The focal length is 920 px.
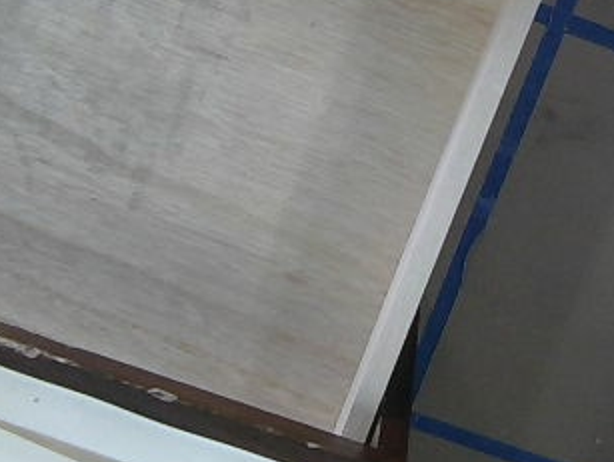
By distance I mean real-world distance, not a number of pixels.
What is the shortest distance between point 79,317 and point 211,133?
9.7 cm

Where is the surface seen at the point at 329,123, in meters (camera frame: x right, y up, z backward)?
(0.009, 0.043, -0.364)

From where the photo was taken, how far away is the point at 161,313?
0.39 metres

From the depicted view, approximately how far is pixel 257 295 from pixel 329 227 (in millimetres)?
41

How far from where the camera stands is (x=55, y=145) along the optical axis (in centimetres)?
38.3

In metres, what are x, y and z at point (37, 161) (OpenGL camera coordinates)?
(-0.108, 0.028, -0.386)

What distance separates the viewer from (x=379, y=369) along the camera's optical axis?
0.35 meters

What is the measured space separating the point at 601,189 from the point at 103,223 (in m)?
0.25

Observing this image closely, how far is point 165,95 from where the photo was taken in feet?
1.22

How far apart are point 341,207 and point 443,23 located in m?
0.08

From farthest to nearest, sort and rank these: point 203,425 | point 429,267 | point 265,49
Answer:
point 265,49 > point 429,267 > point 203,425

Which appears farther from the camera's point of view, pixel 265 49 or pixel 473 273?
pixel 473 273

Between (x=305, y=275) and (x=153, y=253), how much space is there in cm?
6.2

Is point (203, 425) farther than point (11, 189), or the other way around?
point (11, 189)

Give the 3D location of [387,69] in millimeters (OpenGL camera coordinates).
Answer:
(31, 63, -357)

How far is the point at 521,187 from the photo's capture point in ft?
1.58

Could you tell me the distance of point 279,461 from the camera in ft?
1.02

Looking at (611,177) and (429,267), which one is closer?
(429,267)

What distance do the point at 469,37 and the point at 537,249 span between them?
0.17 meters

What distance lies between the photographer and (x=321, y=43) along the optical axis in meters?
0.36

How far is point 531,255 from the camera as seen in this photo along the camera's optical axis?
0.49m

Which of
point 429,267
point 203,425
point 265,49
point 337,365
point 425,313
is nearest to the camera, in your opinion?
point 203,425

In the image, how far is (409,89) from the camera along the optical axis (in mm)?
358
